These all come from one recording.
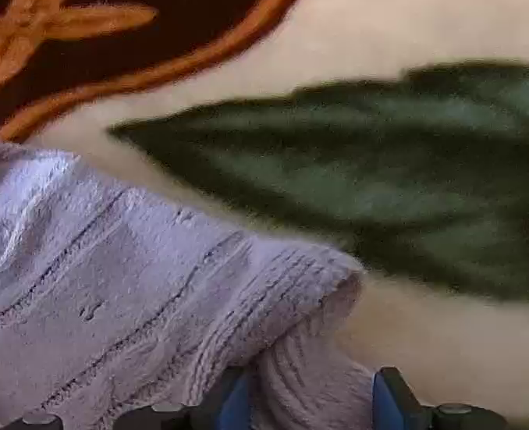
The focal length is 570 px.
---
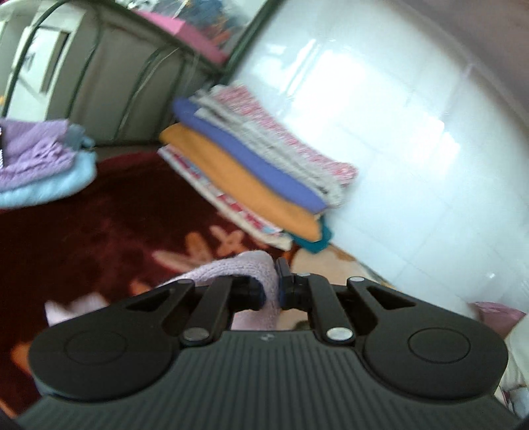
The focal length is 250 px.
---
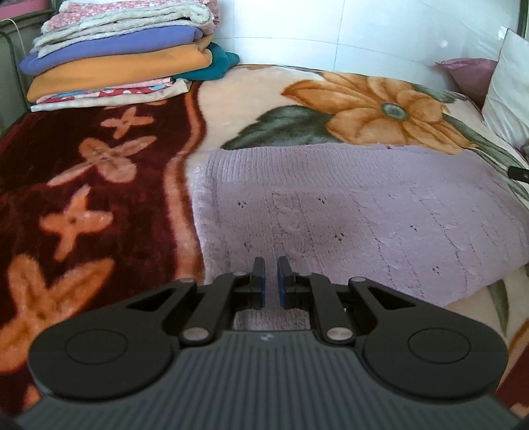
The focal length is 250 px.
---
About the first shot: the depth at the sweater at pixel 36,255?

Approximately 212 millimeters.

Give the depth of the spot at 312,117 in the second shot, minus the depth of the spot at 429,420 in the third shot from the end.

644 millimeters.

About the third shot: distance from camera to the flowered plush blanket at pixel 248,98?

Approximately 458 millimeters.

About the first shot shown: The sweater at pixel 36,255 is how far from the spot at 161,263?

Approximately 52 millimeters.

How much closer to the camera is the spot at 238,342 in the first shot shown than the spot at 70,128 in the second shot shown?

127 millimeters.

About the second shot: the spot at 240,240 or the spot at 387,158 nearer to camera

The spot at 240,240.

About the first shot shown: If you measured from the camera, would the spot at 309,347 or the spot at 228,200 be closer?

The spot at 309,347.

